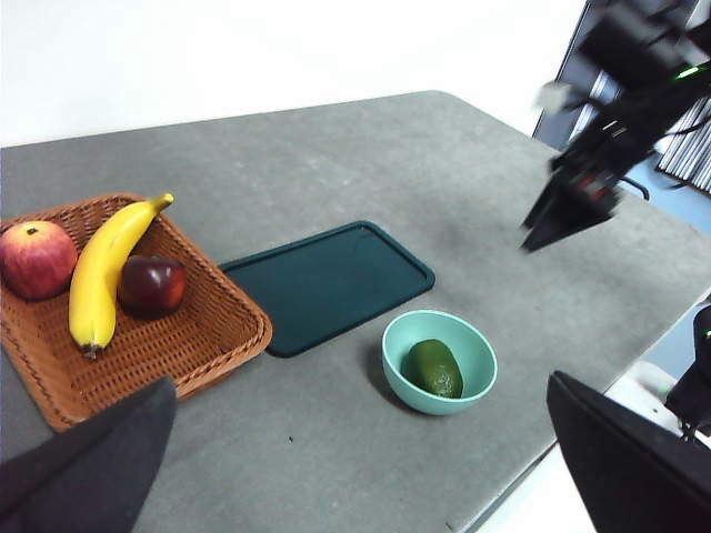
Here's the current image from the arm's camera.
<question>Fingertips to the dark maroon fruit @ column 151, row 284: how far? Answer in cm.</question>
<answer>43.2 cm</answer>
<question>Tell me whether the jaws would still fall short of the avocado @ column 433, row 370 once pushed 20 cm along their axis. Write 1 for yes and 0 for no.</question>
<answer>1</answer>
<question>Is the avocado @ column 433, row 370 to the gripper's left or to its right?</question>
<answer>right</answer>
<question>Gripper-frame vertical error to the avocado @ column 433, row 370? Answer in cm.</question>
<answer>down by 20.6 cm</answer>
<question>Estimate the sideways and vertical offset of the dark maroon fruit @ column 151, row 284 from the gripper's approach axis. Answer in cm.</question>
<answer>left by 21.1 cm; down by 12.1 cm</answer>
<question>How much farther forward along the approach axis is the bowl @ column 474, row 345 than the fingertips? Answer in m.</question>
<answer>0.381 m</answer>
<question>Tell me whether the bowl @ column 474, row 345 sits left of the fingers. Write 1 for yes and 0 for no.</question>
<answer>0</answer>
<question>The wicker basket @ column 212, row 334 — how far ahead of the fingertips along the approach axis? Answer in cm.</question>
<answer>36.4 cm</answer>
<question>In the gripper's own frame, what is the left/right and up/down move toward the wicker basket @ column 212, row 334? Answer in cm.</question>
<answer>left by 15.8 cm; down by 18.0 cm</answer>
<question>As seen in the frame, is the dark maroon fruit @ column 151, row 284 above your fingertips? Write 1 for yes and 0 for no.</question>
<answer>1</answer>
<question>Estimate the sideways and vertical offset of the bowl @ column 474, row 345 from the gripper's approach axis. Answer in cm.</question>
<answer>right by 12.0 cm; down by 20.3 cm</answer>
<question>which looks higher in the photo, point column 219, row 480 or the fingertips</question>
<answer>the fingertips</answer>
